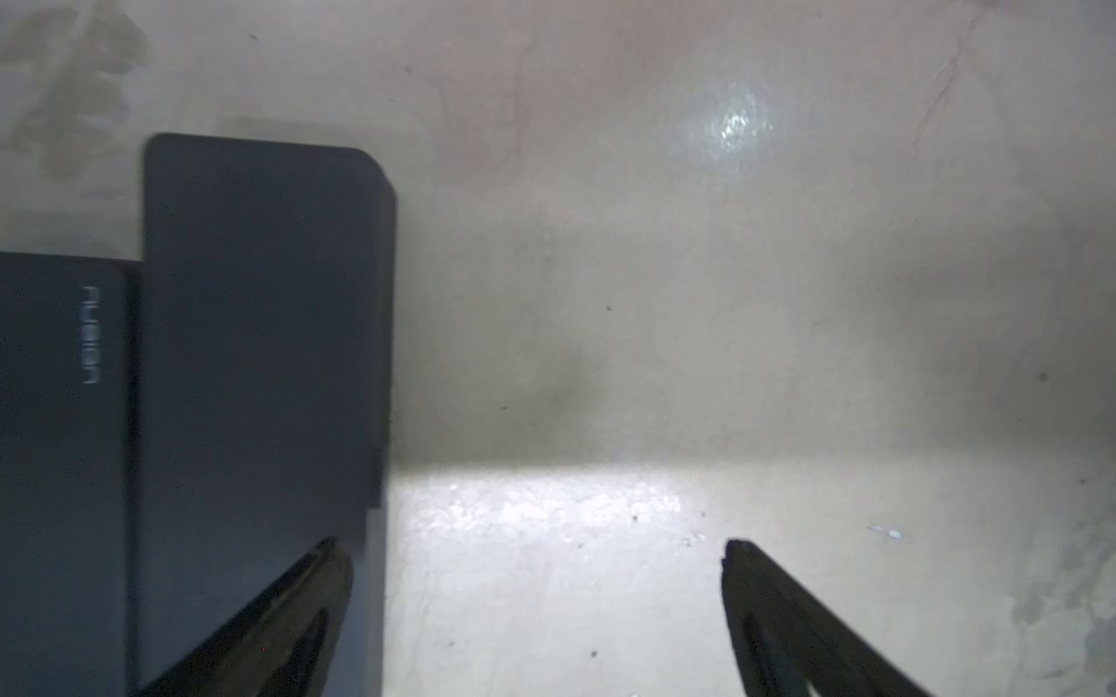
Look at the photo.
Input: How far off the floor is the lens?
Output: 14.7 centimetres
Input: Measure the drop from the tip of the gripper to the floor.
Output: 5.5 centimetres
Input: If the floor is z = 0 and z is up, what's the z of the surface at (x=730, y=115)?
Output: 0.0 centimetres
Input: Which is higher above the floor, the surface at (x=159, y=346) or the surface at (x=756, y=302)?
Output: The surface at (x=159, y=346)
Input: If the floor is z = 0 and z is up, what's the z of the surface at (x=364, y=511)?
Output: 2.4 centimetres
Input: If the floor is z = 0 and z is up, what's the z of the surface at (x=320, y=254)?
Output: 2.5 centimetres
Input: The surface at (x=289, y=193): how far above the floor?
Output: 2.5 centimetres
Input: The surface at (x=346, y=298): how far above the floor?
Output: 2.5 centimetres
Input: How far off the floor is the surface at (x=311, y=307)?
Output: 2.5 centimetres
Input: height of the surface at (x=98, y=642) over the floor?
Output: 2.5 centimetres
